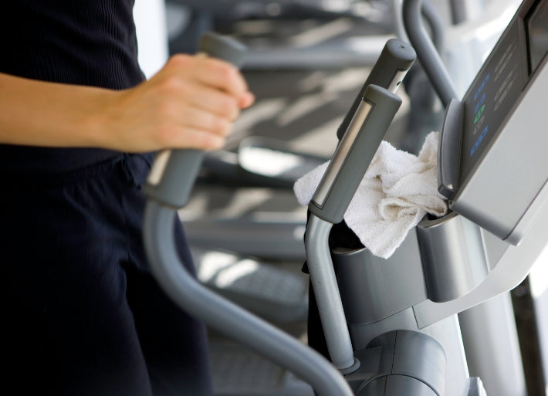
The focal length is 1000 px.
Could you estimate how far the white towel located at x=387, y=195 is from the camera? A rough figure will do. Spell it out. One hundred fifty-three centimetres.
How far is point x=433, y=257 away from the white towel located at x=387, y=195? A rough figure will do. Spell it out. Twelve centimetres.
the depth at the gray handle grip located at x=187, y=162? A rough figure will do. Spell it out. One hundred fifteen centimetres.
What's the difference between how far point x=99, y=265 is and how far point x=251, y=336 is from the camera? A rough figure will do. Spell it out. Thirty-nine centimetres.
Find the distance between point x=23, y=245 and the camera. A rough figure will do. Spell it out. One hundred fifty-seven centimetres.
Distance of the gray handle grip located at x=187, y=162 relative to point x=23, y=245? A rough figure will do. Spell it out. Fifty-three centimetres.
Give me the depth of point x=433, y=257. A rough figure will do. Spell it out. One hundred forty-nine centimetres.
I want to know how far point x=251, y=336 is from point x=99, y=265. A rough figure will do. Spell it out. Forty-seven centimetres.
